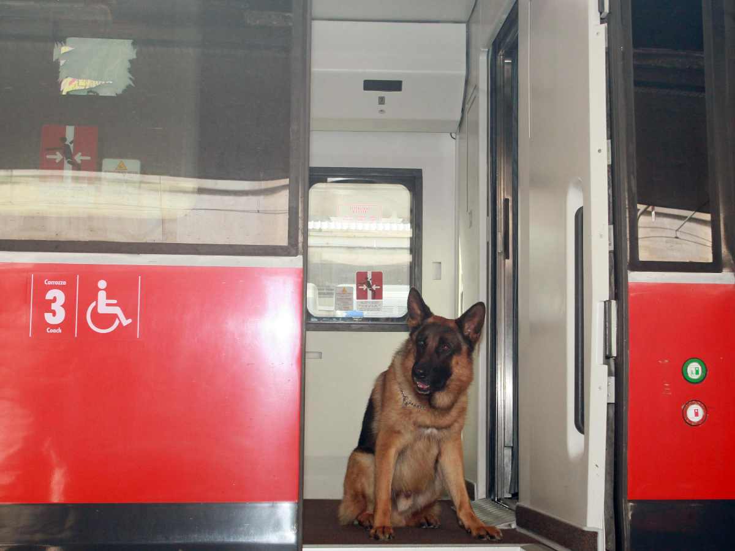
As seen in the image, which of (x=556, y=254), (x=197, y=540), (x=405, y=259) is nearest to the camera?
(x=197, y=540)

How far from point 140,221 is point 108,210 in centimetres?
10

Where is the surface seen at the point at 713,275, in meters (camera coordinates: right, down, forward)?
(1.09, 0.00, 2.28)

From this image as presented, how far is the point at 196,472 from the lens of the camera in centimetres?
213

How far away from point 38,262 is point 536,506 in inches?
78.2

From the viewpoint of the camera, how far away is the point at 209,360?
2.15 meters

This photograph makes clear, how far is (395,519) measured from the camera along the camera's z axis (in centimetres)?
351

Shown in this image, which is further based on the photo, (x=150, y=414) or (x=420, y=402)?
(x=420, y=402)

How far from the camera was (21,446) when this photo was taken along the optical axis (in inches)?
82.0

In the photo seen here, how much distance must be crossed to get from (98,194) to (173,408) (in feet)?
2.22

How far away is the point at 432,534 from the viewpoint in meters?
3.21

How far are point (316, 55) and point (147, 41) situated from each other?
7.66 ft

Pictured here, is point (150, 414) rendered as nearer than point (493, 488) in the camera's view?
Yes

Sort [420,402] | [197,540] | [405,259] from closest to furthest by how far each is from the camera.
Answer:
1. [197,540]
2. [420,402]
3. [405,259]

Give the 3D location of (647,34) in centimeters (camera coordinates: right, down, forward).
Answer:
(91, -78, 234)

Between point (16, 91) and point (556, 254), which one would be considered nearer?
point (16, 91)

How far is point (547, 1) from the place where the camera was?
9.47 feet

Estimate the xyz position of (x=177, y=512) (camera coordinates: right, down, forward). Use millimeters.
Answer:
(-555, 695, 2119)

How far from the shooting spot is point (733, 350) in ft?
7.36

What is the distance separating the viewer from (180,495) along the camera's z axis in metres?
2.12

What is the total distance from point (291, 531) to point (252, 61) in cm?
144

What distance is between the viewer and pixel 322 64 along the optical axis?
14.6 ft

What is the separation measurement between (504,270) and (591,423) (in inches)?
69.3
